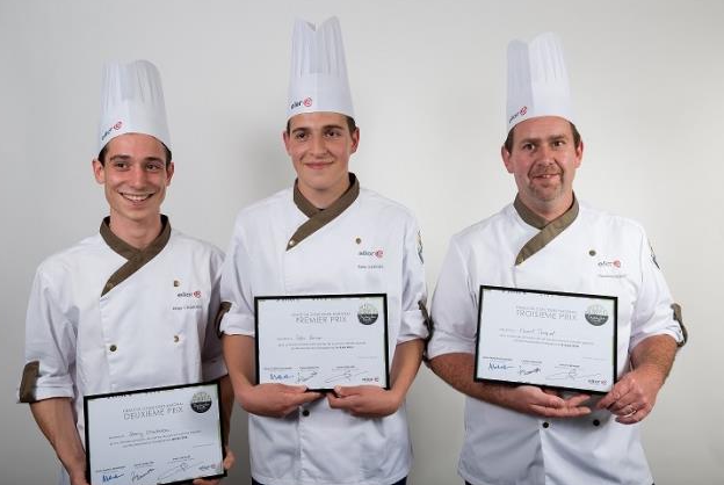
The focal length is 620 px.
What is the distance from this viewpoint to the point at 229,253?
6.06 feet

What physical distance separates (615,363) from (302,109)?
1.14 metres

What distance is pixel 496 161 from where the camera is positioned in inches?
105

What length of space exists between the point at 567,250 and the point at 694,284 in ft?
4.06

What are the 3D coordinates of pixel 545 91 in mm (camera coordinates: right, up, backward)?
(554, 457, -1881)

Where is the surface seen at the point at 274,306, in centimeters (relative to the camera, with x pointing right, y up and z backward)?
(-24, -17, -169)

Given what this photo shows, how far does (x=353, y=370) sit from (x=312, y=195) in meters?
0.53

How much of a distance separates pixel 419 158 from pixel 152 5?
1267 mm

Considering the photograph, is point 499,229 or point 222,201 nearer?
point 499,229

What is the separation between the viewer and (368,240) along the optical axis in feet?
6.00

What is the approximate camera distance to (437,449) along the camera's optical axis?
2.73 m

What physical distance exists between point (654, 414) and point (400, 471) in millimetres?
1501

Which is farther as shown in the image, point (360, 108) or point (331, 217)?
point (360, 108)

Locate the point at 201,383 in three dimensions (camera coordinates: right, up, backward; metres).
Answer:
(-0.44, -0.39, -1.71)

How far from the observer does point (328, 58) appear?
1.96 m

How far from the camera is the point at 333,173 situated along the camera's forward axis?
71.7 inches

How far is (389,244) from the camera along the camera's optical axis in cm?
184

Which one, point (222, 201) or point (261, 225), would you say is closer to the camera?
point (261, 225)

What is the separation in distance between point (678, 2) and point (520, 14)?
68cm

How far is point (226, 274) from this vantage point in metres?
1.85

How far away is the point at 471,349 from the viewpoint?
1890 mm
